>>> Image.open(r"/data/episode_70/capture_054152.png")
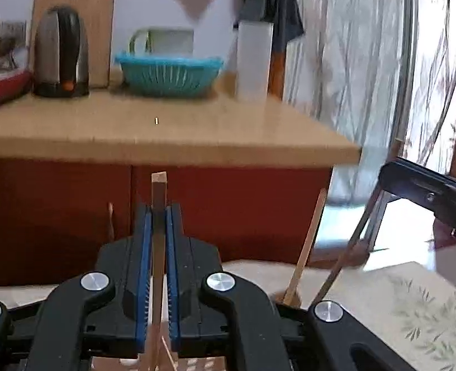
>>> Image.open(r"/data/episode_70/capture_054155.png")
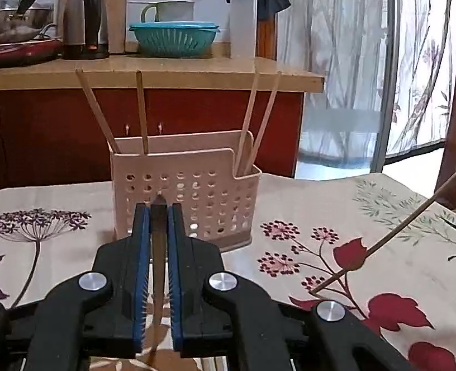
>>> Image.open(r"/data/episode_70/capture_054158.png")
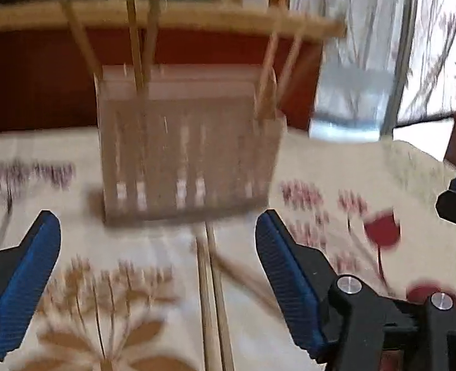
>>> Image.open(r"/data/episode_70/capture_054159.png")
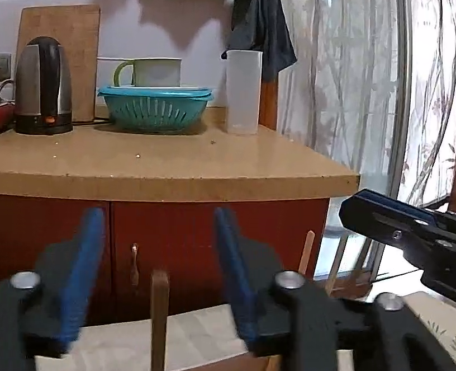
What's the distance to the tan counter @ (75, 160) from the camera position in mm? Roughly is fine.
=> 526 mm
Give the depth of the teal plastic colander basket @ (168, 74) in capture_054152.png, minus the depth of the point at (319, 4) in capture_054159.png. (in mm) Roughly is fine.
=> -495 mm
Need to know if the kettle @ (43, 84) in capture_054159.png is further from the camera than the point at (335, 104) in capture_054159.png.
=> no
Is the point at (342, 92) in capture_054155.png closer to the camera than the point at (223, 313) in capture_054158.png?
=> no
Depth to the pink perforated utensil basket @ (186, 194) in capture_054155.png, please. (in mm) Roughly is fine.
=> 390 mm
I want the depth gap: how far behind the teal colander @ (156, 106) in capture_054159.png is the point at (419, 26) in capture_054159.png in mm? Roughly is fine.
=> 659 mm
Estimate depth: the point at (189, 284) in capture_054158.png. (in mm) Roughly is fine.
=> 285 mm
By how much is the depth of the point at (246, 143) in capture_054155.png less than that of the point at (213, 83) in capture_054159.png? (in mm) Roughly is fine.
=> 565 mm
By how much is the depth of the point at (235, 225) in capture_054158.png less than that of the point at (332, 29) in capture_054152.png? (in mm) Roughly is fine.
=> 948 mm
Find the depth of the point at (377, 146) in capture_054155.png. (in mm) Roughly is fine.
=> 1694 mm
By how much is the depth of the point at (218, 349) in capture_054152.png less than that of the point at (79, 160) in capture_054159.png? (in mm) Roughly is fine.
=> 451 mm
